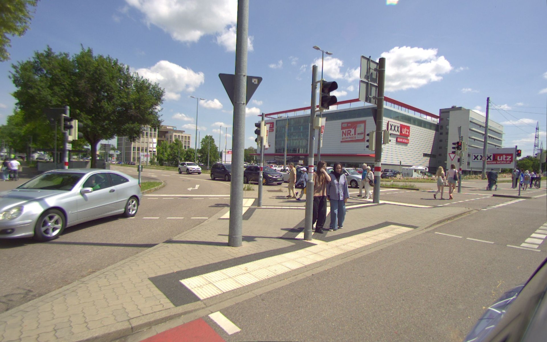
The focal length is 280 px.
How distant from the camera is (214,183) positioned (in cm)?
2233

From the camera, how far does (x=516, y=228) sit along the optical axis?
707 cm

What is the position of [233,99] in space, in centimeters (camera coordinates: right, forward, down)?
(-68, 533, -125)

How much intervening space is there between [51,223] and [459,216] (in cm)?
1103

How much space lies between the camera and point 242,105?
17.0 ft

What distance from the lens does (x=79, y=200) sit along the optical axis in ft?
21.1

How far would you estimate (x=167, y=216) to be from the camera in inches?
331

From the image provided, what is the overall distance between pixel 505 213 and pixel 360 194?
20.0ft

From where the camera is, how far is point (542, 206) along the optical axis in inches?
445

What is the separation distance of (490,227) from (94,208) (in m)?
9.97

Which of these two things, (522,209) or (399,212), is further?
(522,209)

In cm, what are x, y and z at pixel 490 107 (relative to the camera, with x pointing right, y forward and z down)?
(3253, 4170, -849)

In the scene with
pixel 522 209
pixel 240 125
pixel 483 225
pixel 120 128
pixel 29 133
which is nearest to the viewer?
pixel 240 125

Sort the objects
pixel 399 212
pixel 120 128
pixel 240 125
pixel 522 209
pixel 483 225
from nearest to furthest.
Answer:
pixel 240 125 < pixel 483 225 < pixel 399 212 < pixel 522 209 < pixel 120 128

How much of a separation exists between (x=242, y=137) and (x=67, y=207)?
4269 millimetres

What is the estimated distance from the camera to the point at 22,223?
17.1 ft

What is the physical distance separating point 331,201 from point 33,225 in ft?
20.5

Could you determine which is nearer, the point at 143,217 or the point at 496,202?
the point at 143,217

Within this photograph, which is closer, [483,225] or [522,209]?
[483,225]

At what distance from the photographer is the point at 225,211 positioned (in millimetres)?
9455

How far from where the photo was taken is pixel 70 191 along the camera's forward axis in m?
6.27

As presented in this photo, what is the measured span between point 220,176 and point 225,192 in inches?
464

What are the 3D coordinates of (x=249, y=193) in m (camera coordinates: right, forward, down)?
(-1.05, 14.72, 1.28)
